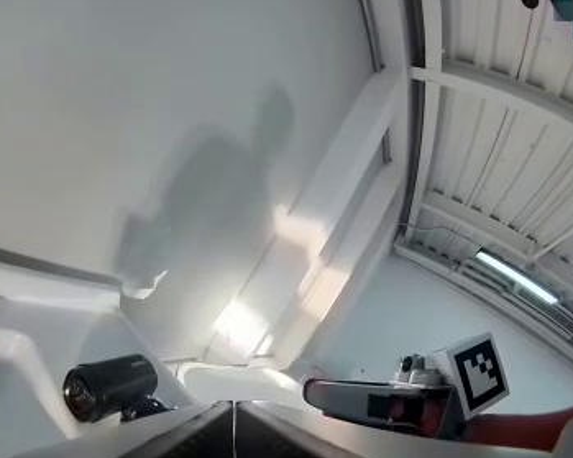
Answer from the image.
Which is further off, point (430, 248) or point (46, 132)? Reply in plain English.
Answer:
Point (430, 248) is deeper.
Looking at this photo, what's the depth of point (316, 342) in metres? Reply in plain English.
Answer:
Roughly 2.3 m.
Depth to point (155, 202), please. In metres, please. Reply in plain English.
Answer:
Depth: 0.6 m.
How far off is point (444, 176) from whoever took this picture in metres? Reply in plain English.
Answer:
I'd say 2.7 m.
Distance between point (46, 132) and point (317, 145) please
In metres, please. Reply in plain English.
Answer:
It's about 1.2 m.
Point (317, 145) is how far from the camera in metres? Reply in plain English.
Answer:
The depth is 1.3 m.
